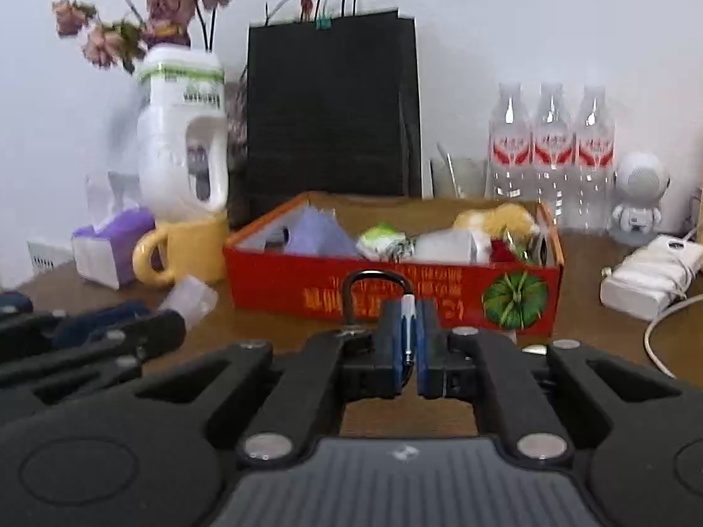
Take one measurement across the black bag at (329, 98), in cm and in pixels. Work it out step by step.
Real span ≈ 24.5 cm
Opposite edges: (321, 26), (340, 192)
Apparent span = √((340 − 321)² + (192 − 26)²) = 167 px
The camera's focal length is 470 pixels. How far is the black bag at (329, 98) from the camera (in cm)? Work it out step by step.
Distance = focal length × real span ÷ apparent span = 470 × 24.5 ÷ 167 = 69.0 cm
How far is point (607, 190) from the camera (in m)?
0.652
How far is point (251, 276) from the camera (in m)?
0.446
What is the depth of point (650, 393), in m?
0.070
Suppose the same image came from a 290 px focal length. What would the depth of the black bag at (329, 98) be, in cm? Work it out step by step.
Distance = focal length × real span ÷ apparent span = 290 × 24.5 ÷ 167 = 42.5 cm
